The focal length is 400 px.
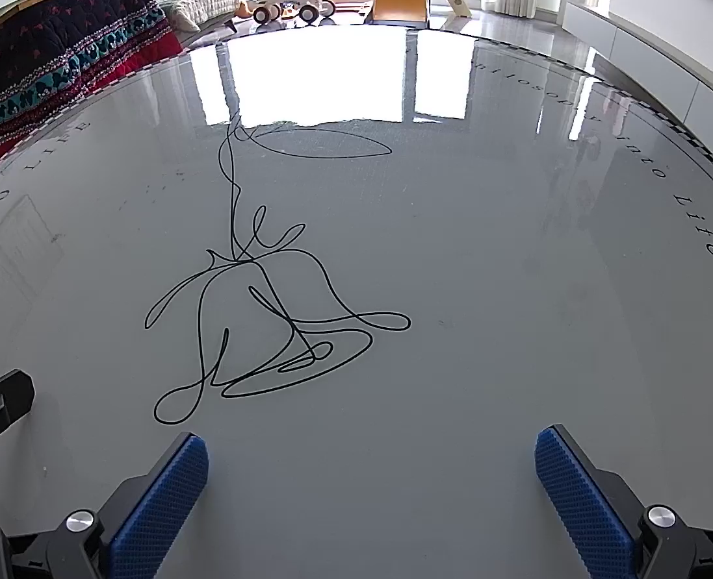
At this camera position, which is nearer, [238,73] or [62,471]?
[62,471]

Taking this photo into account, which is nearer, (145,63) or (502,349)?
(502,349)

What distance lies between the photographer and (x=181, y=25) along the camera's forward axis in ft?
4.681

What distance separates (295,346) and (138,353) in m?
0.061

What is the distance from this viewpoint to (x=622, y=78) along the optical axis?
1571mm

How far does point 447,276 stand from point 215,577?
5.04 inches

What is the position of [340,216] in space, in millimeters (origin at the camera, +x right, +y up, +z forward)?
(-7, 32, 173)

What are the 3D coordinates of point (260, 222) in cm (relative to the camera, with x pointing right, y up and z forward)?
(-4.2, 3.0, 17.3)

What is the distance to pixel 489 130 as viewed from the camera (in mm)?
228

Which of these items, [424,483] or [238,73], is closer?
[424,483]

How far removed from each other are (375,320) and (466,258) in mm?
48

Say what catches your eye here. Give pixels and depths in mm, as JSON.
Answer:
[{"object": "line drawing", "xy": [266, 327], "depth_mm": 136}, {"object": "ride-on toy", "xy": [297, 0], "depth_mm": 2134}]

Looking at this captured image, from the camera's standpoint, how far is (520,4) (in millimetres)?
2481

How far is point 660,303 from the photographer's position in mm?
136

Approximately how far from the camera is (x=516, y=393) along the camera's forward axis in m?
0.115

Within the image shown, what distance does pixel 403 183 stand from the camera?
0.618ft

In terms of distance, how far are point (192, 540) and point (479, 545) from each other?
0.079 metres

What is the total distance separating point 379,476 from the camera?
10.1 centimetres
